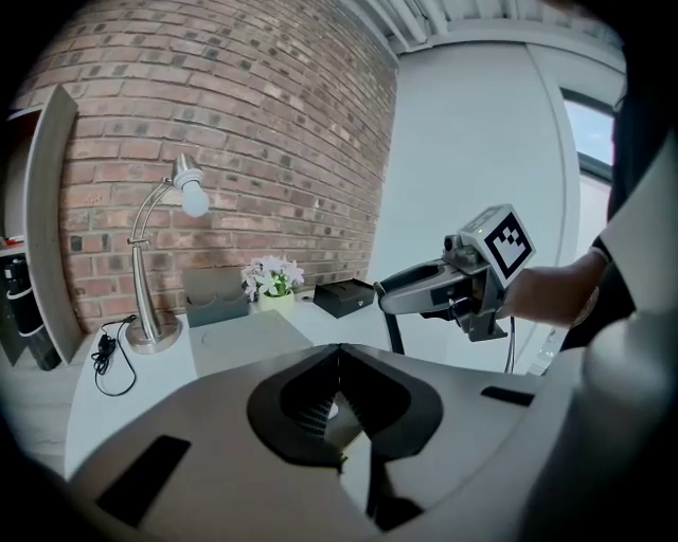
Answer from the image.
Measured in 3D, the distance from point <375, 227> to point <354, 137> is 561 mm.
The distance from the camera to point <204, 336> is 280 mm.
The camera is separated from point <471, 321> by 157 mm.
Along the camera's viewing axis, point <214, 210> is 385 mm out.
